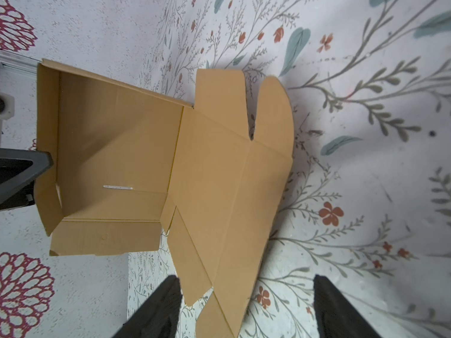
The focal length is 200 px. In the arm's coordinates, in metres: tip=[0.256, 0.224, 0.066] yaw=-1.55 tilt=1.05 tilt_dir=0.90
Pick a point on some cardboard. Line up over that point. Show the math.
Cardboard: pixel (123, 137)
Where the gripper would land: (319, 266)
Offset right in the image ~ -0.246 m
Offset up in the image ~ 0.123 m
Image right, in the arm's axes = (cos(yaw), sin(yaw)) = (cos(-1.55), sin(-1.55)) = (0.021, -1.000)
Image up, in the arm's axes = (-sin(yaw), cos(yaw)) = (1.000, 0.021)
Move = offset right * image right + offset up * image up = -0.246 * (0.021, -1.000) + 0.123 * (1.000, 0.021) = (0.118, 0.249) m
New position = tip + move = (0.256, 0.224) + (0.118, 0.249) = (0.374, 0.473) m
Distance to move = sqrt(0.118**2 + 0.249**2) = 0.276 m
Lined up to begin with (within 0.02 m)? 0.276 >= 0.02, so no
